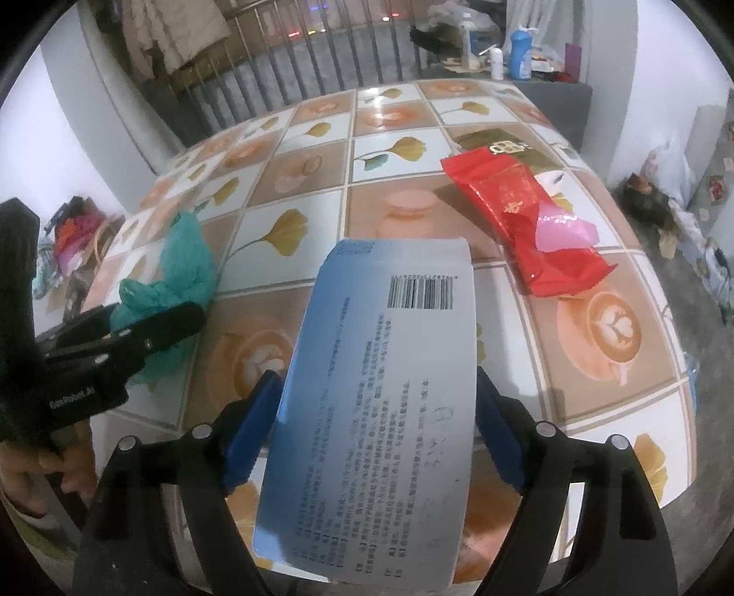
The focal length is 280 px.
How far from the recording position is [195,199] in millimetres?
254

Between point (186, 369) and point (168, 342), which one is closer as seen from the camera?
point (168, 342)

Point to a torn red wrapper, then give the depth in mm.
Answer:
(519, 216), 119 mm

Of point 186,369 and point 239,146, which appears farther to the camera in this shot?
point 239,146

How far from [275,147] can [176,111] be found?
2.174 m

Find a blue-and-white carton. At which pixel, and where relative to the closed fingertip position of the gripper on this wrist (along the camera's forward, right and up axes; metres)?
(386, 390), offset (-0.040, 0.002, 0.008)

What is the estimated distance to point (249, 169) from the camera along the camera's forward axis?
25.9 cm

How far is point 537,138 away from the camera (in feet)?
0.667

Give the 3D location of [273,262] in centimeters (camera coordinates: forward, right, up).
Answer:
(16.8, -6.4, 2.5)

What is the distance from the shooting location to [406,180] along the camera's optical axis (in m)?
0.191

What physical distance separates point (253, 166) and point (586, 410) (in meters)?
0.343

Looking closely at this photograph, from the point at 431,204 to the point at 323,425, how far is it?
145 mm

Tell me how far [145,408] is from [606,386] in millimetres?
255

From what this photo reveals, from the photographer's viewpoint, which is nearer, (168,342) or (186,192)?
(168,342)

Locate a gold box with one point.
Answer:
(505, 147)

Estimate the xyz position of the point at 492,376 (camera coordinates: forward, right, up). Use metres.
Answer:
(0.109, 0.049, -0.031)

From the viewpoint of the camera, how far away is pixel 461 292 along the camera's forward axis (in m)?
0.106

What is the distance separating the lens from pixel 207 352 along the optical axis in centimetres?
14.1

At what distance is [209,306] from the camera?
15.8cm

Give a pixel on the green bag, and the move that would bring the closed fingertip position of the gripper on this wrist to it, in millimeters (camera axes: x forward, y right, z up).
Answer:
(179, 271), offset (4, -114, 54)

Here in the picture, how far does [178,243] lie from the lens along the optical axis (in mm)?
132
